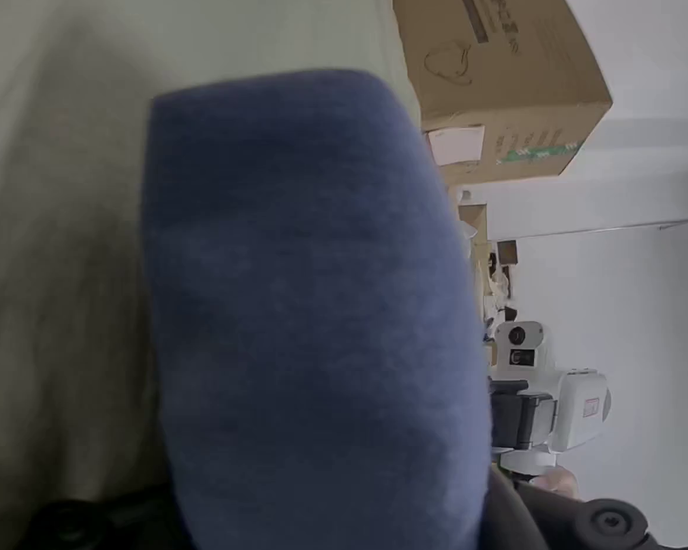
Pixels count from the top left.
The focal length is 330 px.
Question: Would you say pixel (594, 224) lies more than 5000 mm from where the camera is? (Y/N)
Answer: N.

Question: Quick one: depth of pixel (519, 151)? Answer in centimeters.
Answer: It's about 83.0 cm away.

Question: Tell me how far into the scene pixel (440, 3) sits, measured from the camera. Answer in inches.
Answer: Its depth is about 27.1 in.

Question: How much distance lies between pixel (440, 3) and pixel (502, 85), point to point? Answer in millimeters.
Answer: Close to 327 mm.

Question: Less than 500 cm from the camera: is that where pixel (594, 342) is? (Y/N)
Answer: Y.

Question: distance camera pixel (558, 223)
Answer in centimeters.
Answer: 267.2 cm or so.

